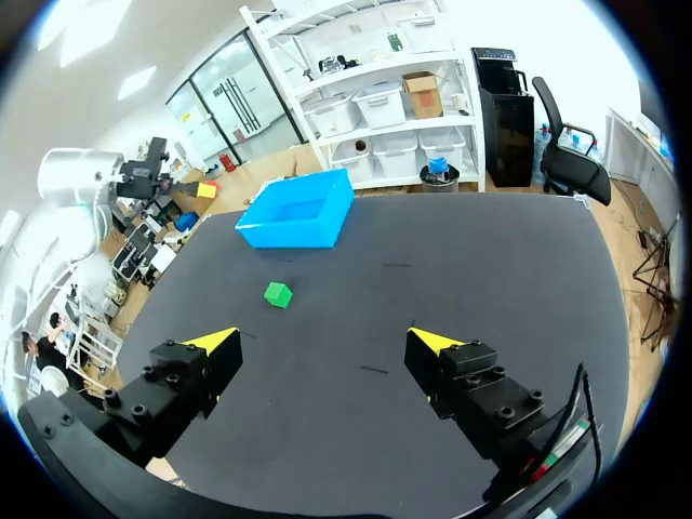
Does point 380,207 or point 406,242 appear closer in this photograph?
point 406,242

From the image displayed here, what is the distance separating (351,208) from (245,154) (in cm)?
428.4

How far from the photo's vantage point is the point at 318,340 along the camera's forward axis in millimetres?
305

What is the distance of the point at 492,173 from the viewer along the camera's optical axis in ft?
4.338

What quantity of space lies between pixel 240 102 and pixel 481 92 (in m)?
3.675

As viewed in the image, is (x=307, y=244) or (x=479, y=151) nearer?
(x=307, y=244)

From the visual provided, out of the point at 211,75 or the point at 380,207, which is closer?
the point at 380,207

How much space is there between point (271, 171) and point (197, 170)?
1.284m

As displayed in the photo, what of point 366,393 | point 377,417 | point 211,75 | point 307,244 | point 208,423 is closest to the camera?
point 377,417

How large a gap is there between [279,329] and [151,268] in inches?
119.97

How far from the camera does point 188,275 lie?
22.41 inches

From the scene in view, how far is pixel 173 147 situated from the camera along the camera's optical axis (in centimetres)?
369.8

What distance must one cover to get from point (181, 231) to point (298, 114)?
2.506 metres

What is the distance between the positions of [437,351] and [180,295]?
64.2cm

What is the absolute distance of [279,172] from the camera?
277.3 centimetres

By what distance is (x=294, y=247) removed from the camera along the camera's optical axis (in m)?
0.461

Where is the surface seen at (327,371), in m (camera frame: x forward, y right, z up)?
(0.268, -0.008, -0.153)

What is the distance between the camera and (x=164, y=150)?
0.290 metres

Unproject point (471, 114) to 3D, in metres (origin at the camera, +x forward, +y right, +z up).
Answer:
(0.995, 0.830, 0.832)

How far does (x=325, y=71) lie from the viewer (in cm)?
113.2

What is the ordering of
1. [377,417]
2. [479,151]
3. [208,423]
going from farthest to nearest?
[479,151] > [208,423] > [377,417]

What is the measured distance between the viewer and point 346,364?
266mm

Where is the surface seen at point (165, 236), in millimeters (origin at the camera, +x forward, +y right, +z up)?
(2856, -2593, 257)
